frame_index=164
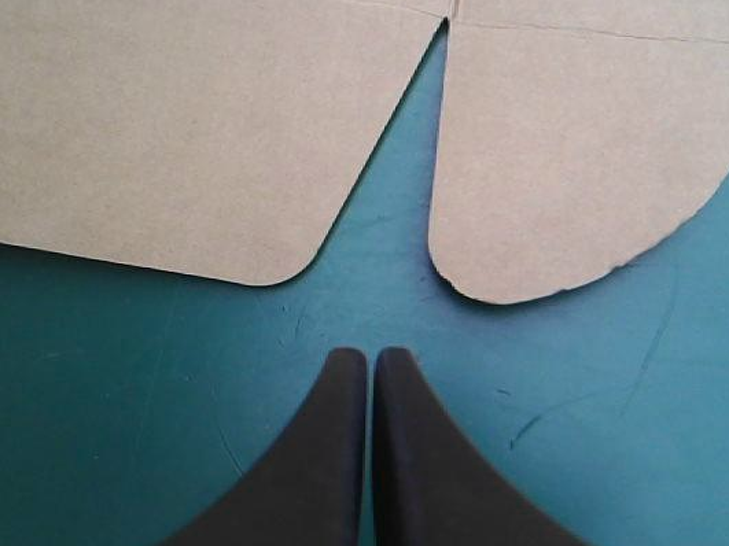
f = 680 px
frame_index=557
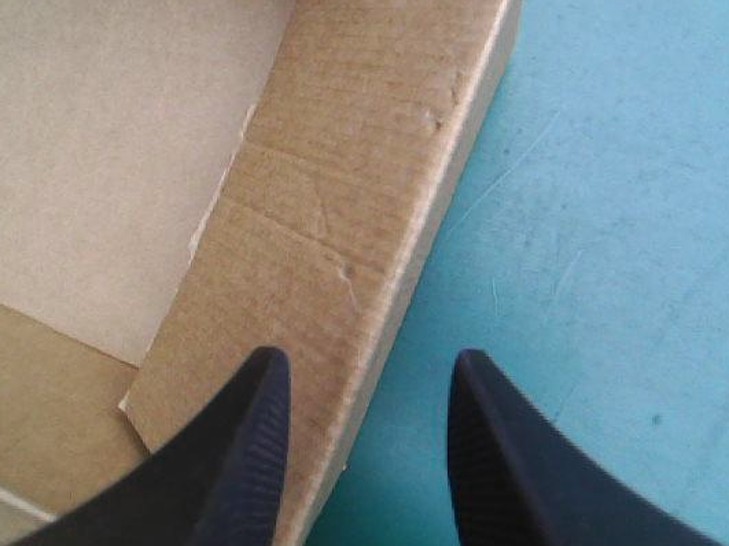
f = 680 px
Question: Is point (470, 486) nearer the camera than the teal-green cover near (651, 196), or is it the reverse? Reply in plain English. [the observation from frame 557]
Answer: Closer: point (470, 486)

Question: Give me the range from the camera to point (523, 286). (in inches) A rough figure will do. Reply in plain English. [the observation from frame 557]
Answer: Somewhere near 10 inches.

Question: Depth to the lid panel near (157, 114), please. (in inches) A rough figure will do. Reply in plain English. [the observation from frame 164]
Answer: 8 inches from the camera.

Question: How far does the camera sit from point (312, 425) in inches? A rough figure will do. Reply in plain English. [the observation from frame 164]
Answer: Looks like 4 inches.

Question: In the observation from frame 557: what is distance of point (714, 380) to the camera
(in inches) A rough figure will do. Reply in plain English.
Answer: 10 inches or so.

